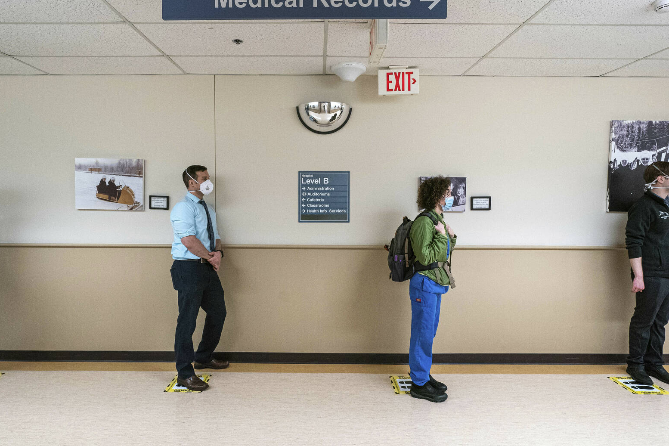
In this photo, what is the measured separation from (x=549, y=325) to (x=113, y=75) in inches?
181

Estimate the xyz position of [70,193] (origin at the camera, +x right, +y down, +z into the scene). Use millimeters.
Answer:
(-2436, -277, 3871)

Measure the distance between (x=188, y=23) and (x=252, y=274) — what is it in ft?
7.13

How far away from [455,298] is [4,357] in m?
4.19

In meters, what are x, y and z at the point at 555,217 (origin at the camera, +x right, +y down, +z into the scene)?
(2.05, -0.06, 4.05)

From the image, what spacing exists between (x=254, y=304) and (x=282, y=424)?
49.7 inches

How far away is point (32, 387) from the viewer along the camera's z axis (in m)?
3.36

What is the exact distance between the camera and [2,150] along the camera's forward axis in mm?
3801

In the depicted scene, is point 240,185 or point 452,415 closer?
point 452,415

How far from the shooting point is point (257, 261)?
392cm

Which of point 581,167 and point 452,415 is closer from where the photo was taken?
point 452,415

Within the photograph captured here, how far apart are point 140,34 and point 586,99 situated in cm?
377

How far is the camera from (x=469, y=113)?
393cm

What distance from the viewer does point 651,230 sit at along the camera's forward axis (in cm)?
363

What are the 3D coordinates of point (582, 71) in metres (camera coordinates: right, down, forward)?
(2.13, -1.31, 3.74)

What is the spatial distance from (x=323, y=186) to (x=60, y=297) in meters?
2.61

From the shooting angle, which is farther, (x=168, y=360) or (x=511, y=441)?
(x=168, y=360)

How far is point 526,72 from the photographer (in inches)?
148

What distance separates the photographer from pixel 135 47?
10.0 feet

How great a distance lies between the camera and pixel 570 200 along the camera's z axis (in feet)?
13.2

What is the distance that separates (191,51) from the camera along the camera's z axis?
10.2 feet
